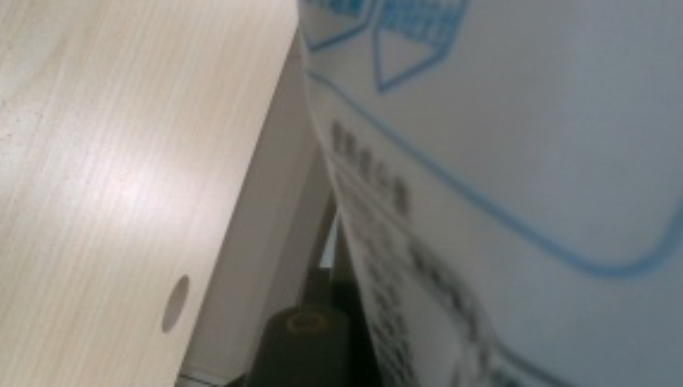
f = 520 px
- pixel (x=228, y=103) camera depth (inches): 17
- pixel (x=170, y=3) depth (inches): 11
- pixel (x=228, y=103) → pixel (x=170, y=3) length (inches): 6
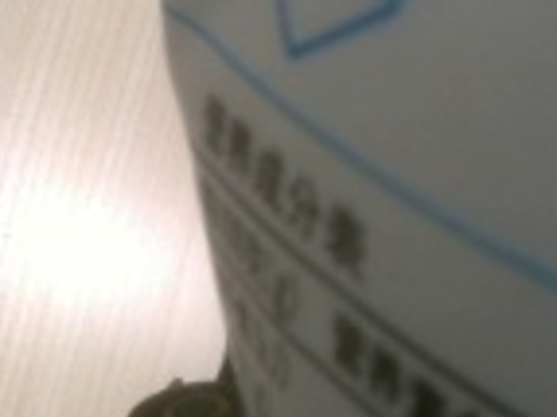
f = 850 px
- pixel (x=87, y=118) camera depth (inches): 12
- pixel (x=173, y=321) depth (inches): 17
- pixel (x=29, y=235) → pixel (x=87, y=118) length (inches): 2
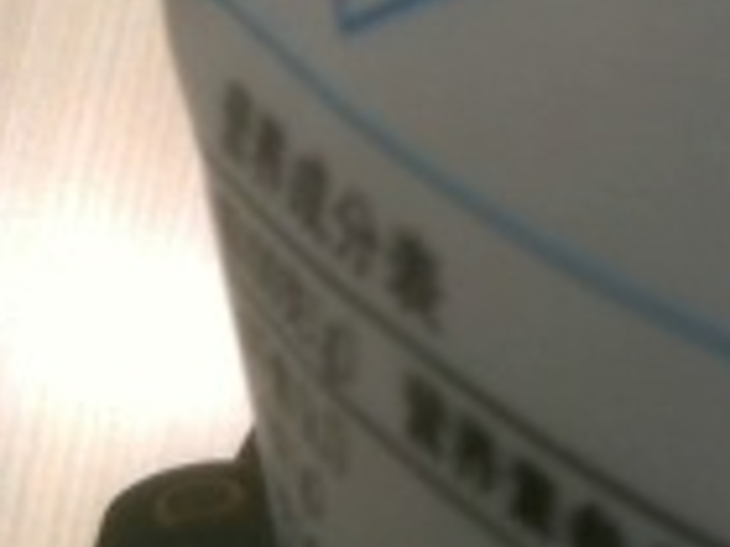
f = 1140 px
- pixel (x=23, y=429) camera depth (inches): 10
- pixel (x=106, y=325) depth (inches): 11
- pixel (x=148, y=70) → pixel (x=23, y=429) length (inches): 4
